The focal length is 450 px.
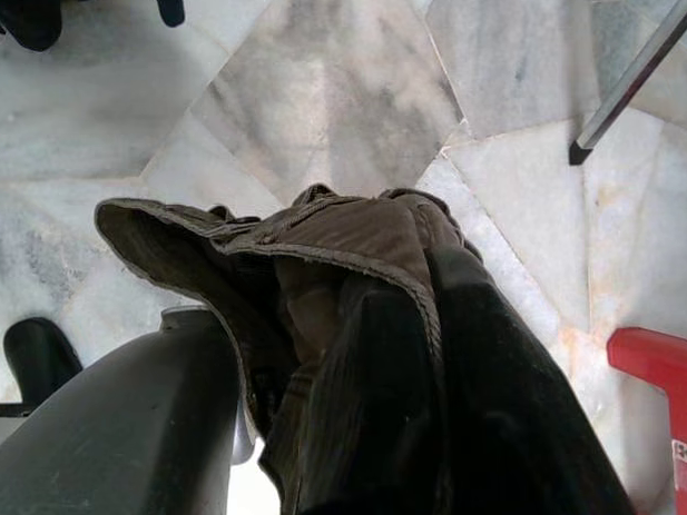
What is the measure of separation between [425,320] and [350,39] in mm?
657

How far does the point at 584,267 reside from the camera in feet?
2.558

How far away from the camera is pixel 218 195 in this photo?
1.999 feet

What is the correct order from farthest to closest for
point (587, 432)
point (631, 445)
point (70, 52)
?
point (631, 445)
point (70, 52)
point (587, 432)

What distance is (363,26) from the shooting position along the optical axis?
2.096 feet

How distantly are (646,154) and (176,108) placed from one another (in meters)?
0.791

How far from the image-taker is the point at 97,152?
56.6cm

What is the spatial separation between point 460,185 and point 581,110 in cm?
26.0

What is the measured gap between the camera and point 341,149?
25.42 inches

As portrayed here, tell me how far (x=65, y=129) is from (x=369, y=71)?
40.9 centimetres

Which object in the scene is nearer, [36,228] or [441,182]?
[36,228]

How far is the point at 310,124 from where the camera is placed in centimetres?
63.2

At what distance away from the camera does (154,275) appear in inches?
5.99

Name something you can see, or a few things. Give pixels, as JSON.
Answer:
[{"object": "brown garment", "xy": [323, 237]}]

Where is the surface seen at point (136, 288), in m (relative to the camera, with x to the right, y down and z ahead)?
(-0.272, 0.041, 0.589)

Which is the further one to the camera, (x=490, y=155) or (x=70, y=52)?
(x=490, y=155)

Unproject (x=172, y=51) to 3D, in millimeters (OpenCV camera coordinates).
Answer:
(-224, -269, 580)

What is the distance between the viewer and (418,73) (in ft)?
2.172
